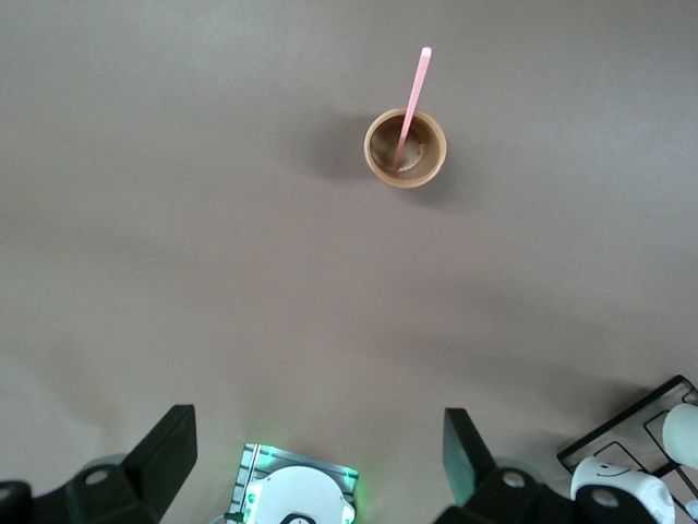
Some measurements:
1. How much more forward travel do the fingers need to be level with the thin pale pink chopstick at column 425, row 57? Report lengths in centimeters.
About 19.3 cm
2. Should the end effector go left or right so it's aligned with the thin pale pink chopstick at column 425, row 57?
Right
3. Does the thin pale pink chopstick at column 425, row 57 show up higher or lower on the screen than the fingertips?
Higher
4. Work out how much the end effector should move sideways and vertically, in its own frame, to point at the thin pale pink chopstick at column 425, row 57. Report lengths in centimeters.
7.1 cm right / 20.2 cm up
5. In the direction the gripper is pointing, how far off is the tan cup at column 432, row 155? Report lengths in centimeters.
About 32.7 cm
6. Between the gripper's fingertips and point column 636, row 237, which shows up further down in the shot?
The gripper's fingertips
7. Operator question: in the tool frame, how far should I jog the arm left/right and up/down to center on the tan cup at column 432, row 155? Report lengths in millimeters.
104 mm right / 144 mm up
